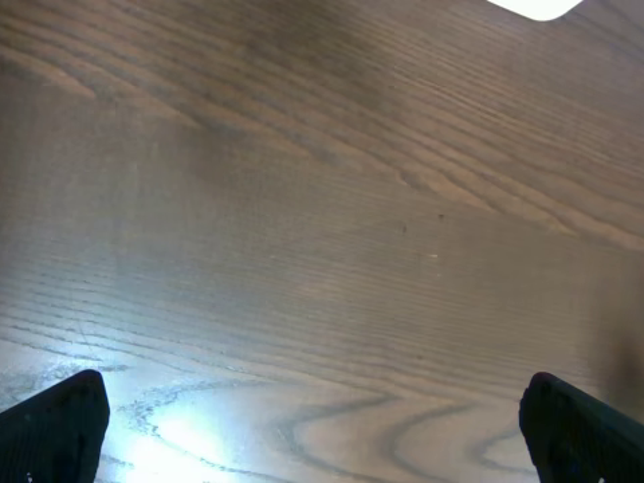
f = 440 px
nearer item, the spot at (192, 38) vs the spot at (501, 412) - the spot at (192, 38)
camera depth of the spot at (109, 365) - 0.306 metres
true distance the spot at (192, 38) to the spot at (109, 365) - 0.245 metres
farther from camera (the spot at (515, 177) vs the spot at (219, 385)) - the spot at (515, 177)
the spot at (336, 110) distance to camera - 0.354 metres
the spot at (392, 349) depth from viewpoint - 0.380 metres
